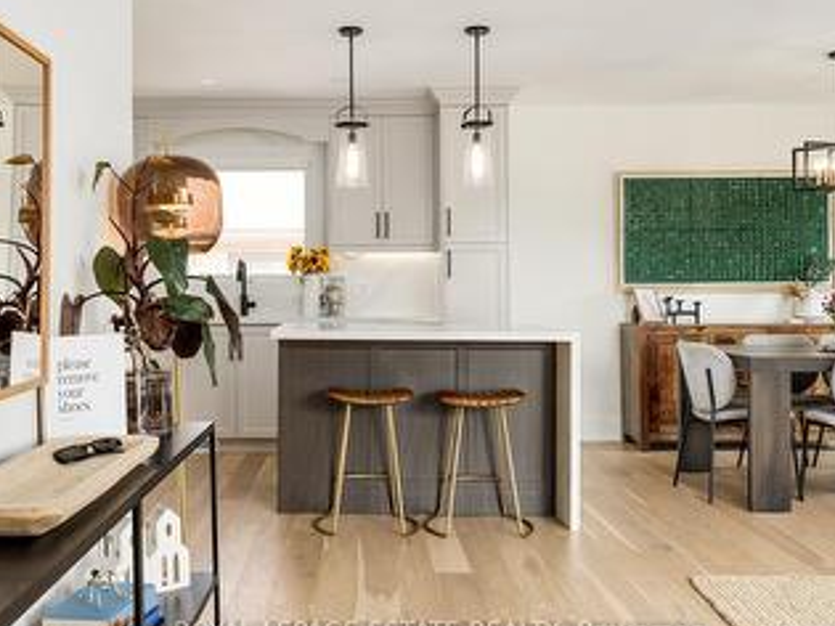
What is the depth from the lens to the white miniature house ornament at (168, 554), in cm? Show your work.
Edges: (168, 507), (168, 591)
True size across the line of sight ≈ 22.4 cm
Size in the image = 591 − 507 = 84 px
Focal length ≈ 860 px
Depth = focal length × true size ÷ size in the image = 860 × 22.4 ÷ 84 = 229.3 cm
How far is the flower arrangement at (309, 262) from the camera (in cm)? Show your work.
Edges: (286, 260), (331, 260)
True size across the line of sight ≈ 26.1 cm
Size in the image = 331 − 286 = 45 px
Depth = focal length × true size ÷ size in the image = 860 × 26.1 ÷ 45 = 498.8 cm
